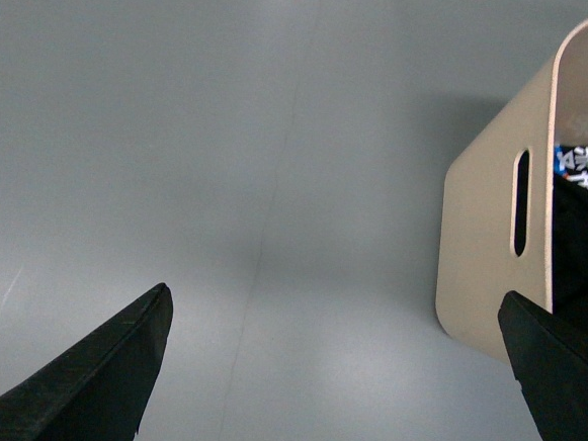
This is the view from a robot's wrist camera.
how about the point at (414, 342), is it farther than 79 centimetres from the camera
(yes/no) no
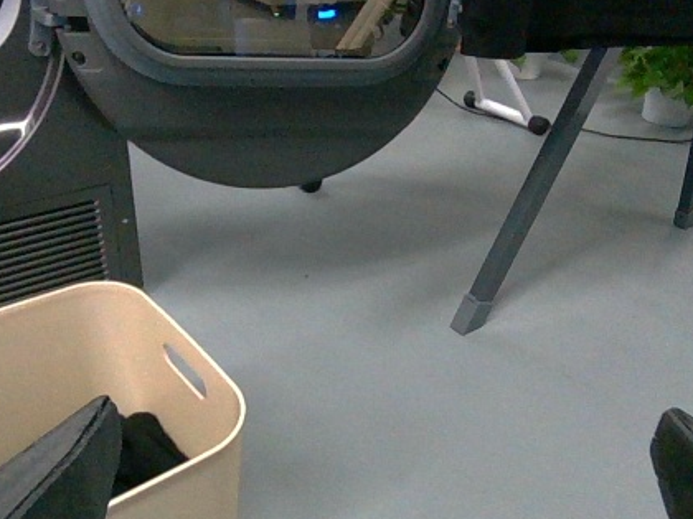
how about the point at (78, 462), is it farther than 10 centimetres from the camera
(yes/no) no
